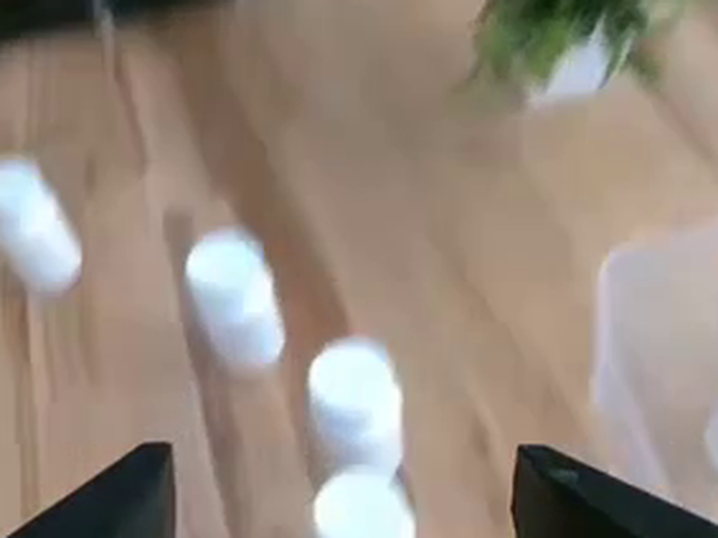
> For this photo, is the spot at <216, 115> or the spot at <211, 374> closer to the camera?
The spot at <211, 374>.
> Depth reading at the spot at <265, 204>?
50.8 cm.
> Find the depth of the spot at <341, 430>.
34.3 cm.
> Can you tell if the spot at <422, 150> is closer to the camera than the spot at <498, 343>? Reply YES or NO.
NO.
> I need the actual distance from the spot at <211, 374> to the spot at <341, 430>, not the on-screen one.
11.4 cm.
> camera to the spot at <128, 463> distance pls
9.6 cm.
